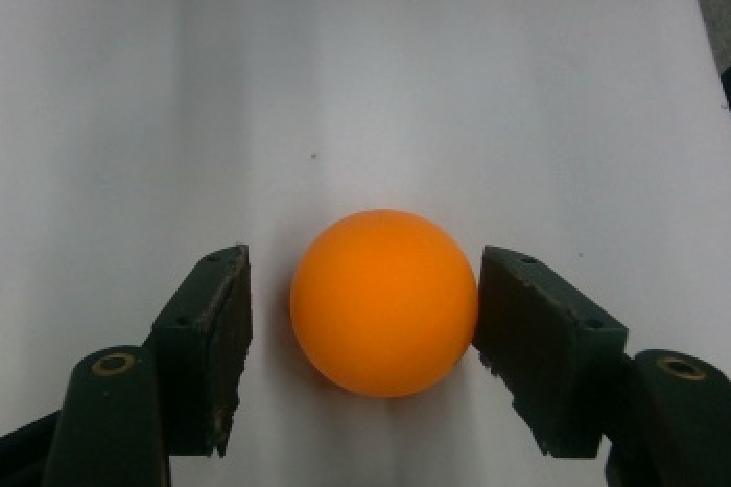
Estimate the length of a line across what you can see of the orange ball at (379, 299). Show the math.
Physical span ≈ 3.9 cm
Opposite edges: (317, 237), (450, 370)
Apparent span = √((450 - 317)² + (370 - 237)²) = 188 px
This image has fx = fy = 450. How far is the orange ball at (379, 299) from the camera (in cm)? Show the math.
Distance from the camera = focal length × physical span / apparent span = 450 × 3.9 / 188 = 9.3 cm
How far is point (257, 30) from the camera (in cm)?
13.7
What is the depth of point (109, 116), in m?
0.130
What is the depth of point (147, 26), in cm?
13.7
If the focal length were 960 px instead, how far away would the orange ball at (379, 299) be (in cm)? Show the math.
Distance from the camera = focal length × physical span / apparent span = 960 × 3.9 / 188 = 19.9 cm
